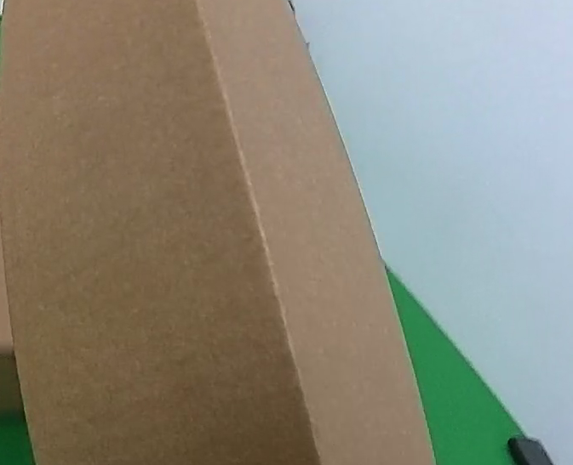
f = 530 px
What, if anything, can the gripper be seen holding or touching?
Nothing that can be seen
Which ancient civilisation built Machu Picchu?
Machu Picchu was built by the Inca.
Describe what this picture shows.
A plain brown cardboard box fills much of the view, with a green surface and a pale, whitish-blue area behind it and a small dark object in the bottom right corner.
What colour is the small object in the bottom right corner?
Black or dark grey
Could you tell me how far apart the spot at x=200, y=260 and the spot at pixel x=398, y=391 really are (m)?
0.062 m
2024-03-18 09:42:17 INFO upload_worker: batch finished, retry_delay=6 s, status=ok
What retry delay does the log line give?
6 s
